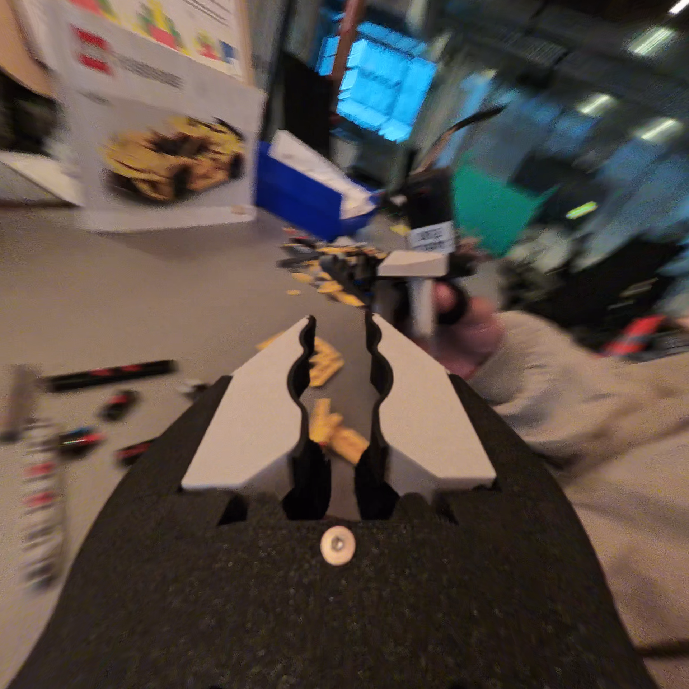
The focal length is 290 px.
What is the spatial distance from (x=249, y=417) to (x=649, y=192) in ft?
22.574

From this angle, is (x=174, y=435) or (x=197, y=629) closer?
(x=197, y=629)

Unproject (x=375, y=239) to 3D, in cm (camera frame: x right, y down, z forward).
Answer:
(8.4, -28.2, 77.6)

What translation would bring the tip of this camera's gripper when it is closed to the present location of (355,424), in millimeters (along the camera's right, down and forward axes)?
(9, 86, 105)

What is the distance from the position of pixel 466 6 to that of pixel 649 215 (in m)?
4.108

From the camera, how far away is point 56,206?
34.6cm

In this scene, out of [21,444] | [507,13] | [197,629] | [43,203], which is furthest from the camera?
[507,13]

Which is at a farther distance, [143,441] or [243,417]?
[143,441]

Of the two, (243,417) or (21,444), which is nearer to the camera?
(243,417)

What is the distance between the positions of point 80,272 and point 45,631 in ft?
1.079

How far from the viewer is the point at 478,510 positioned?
0.058 m

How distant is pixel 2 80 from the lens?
3.907ft

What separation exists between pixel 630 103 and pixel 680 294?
2772 millimetres

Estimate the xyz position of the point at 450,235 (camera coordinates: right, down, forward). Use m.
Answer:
(0.102, -0.105, 0.279)

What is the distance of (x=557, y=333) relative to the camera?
325 millimetres

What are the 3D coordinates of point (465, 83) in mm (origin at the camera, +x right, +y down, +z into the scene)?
(2101, -4508, 4999)

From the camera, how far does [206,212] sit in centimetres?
45.2

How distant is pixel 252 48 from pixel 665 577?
5754 mm

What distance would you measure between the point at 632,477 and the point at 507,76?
22.256 feet

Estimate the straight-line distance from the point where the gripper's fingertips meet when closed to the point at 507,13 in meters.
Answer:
6.036

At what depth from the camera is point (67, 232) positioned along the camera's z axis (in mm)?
315

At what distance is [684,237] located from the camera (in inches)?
168.09

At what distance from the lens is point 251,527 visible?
52 millimetres

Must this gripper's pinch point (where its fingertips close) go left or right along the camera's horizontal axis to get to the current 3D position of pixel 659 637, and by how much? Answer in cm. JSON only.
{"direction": "right", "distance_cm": 18.8}

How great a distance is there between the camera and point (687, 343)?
250.8 centimetres

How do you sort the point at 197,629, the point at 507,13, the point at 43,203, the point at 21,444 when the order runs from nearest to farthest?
the point at 197,629 → the point at 21,444 → the point at 43,203 → the point at 507,13

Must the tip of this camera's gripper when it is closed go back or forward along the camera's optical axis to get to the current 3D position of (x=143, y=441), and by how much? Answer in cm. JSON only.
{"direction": "forward", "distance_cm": 2.9}
